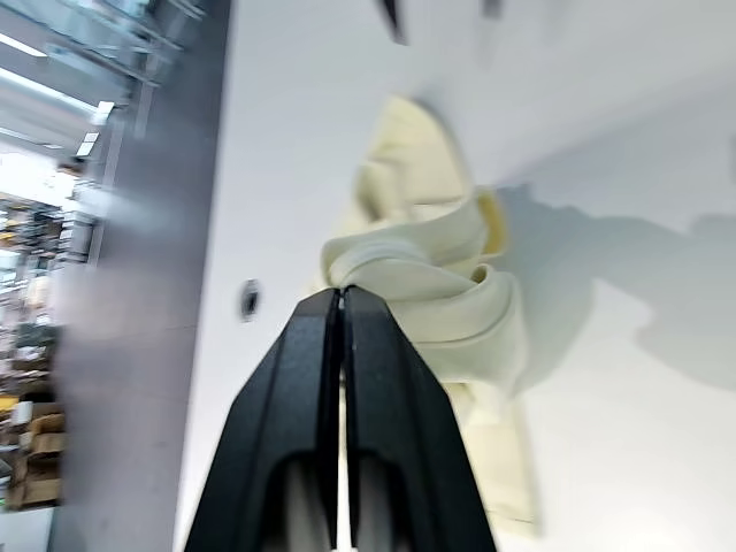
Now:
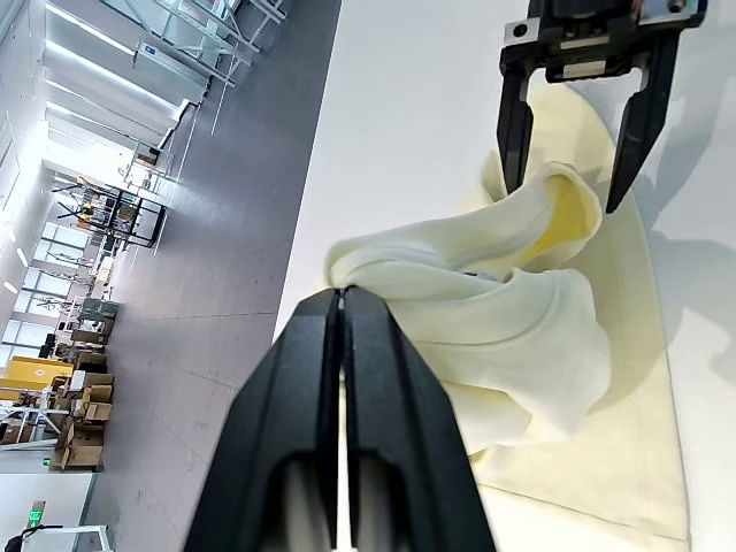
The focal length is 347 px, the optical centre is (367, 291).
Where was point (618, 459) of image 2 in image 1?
[480, 450]
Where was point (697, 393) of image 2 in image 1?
[535, 386]
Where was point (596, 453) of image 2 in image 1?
hidden
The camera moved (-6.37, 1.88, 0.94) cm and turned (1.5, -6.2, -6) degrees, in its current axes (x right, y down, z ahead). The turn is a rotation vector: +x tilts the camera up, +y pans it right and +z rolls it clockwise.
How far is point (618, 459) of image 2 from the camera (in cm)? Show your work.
In image 1: (480, 450)
Lens distortion: small
With the camera's turn undone = (480, 450) rotated by (-1.5, 6.2, 6) degrees = (506, 481)
Shift in x = 506 - 618 = -112 px
Pixels from centre = 506 - 367 = 139 px
Depth = (focal length × move right - pixels from centre × move ahead) / shift = (347 × (-6.37) - 139 × 0.94) / (-112) = (-2210.39 - 130.66) / (-112) = -2341.05 / (-112) = 20.9 cm
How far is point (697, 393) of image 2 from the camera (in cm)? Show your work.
In image 1: (535, 386)
Lens distortion: small
With the camera's turn undone = (535, 386) rotated by (-1.5, 6.2, 6) degrees = (573, 422)
Shift in x = 573 - 697 = -124 px
Pixels from centre = 573 - 367 = 206 px
Depth = (focal length × move right - pixels from centre × move ahead) / shift = (347 × (-6.37) - 206 × 0.94) / (-124) = (-2210.39 - 193.64) / (-124) = -2404.03 / (-124) = 19.4 cm
